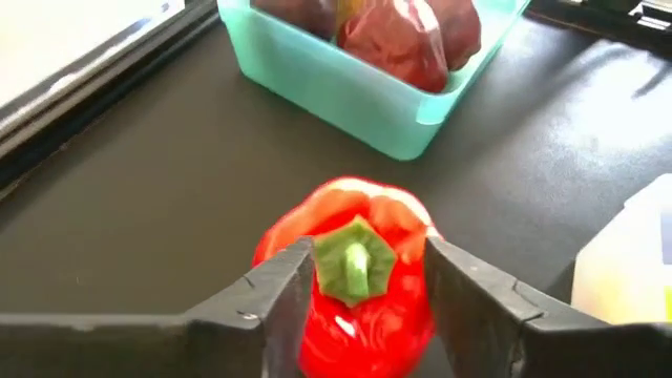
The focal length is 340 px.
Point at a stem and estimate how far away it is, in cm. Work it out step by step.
Pixel: (355, 251)
Endpoints: (357, 243), (357, 297)
Size in the image = 297 - 243 = 54 px
True size ~ 1.7 cm
Depth = focal length * true size / size in the image = 340 * 1.7 / 54 = 10.7 cm
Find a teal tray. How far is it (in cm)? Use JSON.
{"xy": [391, 114], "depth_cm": 21.3}
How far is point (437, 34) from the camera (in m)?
0.23
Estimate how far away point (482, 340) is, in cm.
7.0
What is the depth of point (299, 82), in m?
0.24
